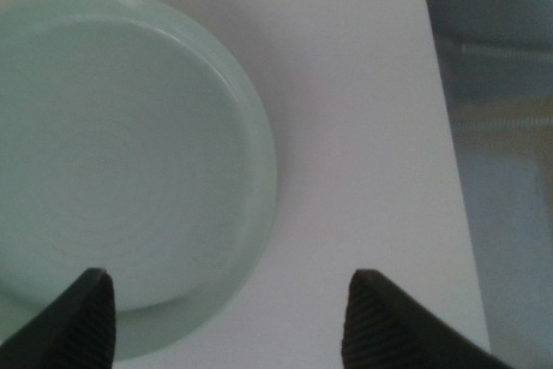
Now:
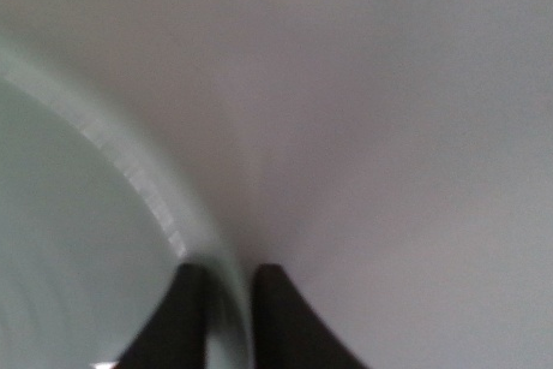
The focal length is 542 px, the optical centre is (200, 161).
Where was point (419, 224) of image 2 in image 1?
[349, 106]
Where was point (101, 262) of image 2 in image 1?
[208, 130]
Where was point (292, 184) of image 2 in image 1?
[291, 88]
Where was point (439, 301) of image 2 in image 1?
[364, 146]
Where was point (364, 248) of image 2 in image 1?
[326, 118]
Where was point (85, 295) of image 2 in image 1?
[201, 147]
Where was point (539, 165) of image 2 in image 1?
[395, 76]
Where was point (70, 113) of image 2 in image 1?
[198, 61]
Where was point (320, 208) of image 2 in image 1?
[305, 99]
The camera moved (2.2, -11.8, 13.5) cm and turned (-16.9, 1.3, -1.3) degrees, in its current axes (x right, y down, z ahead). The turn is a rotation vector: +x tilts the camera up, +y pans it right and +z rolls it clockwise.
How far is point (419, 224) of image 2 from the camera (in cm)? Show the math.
Same point in image 1: (349, 106)
Lens distortion: small
Corrected for the turn = (349, 106) rotated by (16.9, -1.3, 1.3) degrees = (350, -61)
Shift in y = -61 - 224 = -285 px
Pixels from centre = -61 - 161 = -222 px
Depth = (focal length * move down - pixels from centre * move ahead) / shift = (542 * (-11.8) - (-222) * 13.5) / (-285) = (-6395.6 - (-2997)) / (-285) = -3398.6 / (-285) = 11.9 cm
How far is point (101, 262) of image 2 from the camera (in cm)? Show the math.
Same point in image 1: (208, 130)
Lens distortion: small
Corrected for the turn = (208, 130) rotated by (16.9, -1.3, 1.3) degrees = (198, -38)
Shift in y = -38 - 262 = -300 px
Pixels from centre = -38 - 161 = -199 px
Depth = (focal length * move down - pixels from centre * move ahead) / shift = (542 * (-11.8) - (-199) * 13.5) / (-300) = (-6395.6 - (-2686.5)) / (-300) = -3709.1 / (-300) = 12.4 cm
